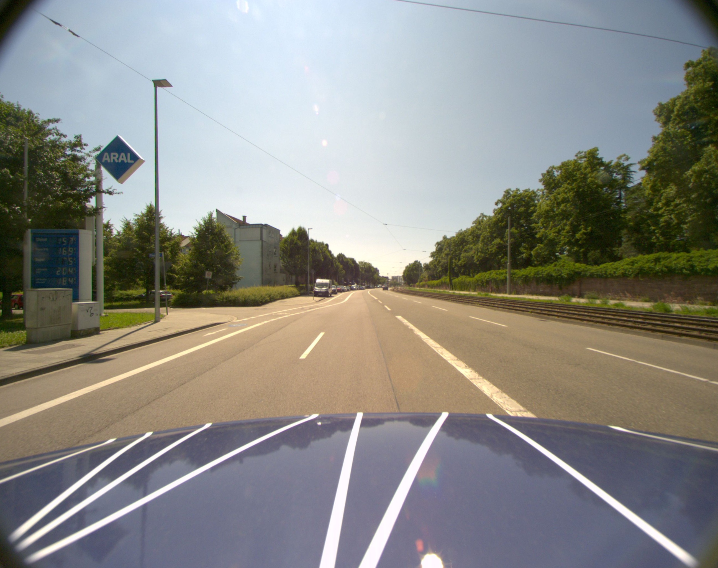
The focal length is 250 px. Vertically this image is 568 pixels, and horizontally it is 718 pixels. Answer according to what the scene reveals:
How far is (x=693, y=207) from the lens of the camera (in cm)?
1646

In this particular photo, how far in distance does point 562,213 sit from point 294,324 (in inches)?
1206

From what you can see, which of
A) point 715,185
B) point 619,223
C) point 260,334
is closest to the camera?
point 260,334

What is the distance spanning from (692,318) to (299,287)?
3636cm

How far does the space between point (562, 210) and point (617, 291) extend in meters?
10.7

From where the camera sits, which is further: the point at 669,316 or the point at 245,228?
the point at 245,228

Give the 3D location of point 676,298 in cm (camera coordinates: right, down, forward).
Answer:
(2027, 76, 1618)

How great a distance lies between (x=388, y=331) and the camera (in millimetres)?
8925

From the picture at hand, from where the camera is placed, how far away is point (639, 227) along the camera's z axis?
23330 mm

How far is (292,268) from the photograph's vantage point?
1487 inches

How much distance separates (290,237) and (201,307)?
19.1 meters

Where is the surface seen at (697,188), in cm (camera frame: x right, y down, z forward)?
(2101, -611, 1572)

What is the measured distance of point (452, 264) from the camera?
7431 cm

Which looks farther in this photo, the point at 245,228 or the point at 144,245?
the point at 245,228

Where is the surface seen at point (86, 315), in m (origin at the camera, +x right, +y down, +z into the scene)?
(-8.13, 0.84, 7.47)

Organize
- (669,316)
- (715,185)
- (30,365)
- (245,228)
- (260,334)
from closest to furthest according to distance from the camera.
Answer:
(30,365) → (260,334) → (669,316) → (715,185) → (245,228)

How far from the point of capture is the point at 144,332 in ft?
29.7

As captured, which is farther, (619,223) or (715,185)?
(619,223)

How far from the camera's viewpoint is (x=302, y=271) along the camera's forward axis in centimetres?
3828

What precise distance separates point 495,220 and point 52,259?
43.7m

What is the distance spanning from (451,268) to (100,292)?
195ft

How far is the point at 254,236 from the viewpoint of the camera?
3923 cm

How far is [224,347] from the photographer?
23.7 feet
